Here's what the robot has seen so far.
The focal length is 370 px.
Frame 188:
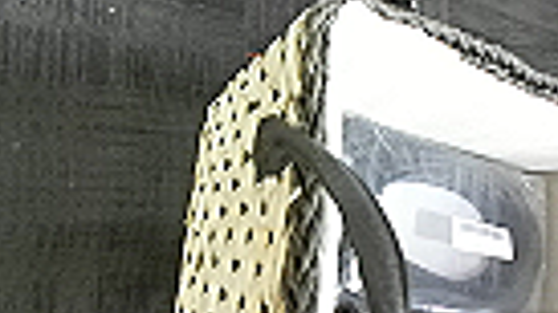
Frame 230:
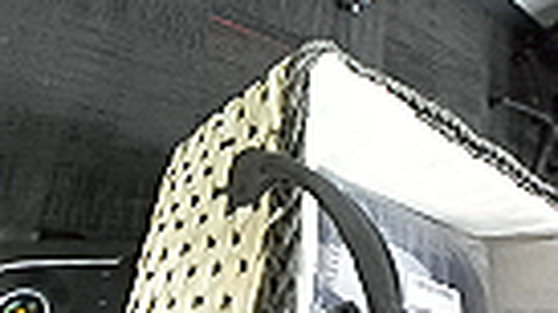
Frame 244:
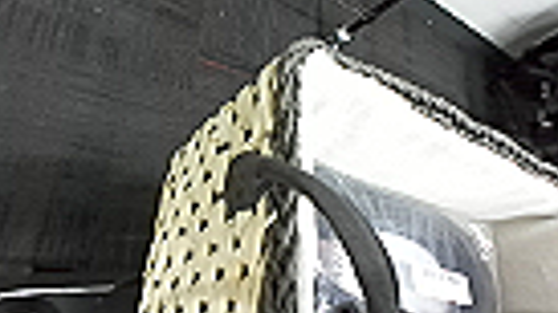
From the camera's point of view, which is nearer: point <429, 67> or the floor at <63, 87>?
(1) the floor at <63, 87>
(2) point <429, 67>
(1)
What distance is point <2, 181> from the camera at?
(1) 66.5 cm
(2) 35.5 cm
(1)
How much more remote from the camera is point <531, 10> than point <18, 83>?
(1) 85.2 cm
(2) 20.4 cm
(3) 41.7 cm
(1)
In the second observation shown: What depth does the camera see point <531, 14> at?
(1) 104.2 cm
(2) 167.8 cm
(2)
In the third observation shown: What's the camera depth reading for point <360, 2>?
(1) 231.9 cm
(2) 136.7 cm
(2)
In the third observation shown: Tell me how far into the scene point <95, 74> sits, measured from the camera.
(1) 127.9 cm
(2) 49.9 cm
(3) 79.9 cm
(3)
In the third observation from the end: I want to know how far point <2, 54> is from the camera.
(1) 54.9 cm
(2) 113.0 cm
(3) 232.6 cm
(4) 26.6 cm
(1)
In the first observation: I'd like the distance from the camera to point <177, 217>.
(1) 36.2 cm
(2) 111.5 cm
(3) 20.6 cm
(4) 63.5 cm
(4)
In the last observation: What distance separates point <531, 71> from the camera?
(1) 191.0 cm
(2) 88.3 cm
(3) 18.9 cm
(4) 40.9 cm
(1)
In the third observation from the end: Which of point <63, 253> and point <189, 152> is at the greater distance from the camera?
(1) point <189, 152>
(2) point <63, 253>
(1)
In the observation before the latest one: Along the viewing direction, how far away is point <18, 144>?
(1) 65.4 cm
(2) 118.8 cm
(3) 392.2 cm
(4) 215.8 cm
(1)
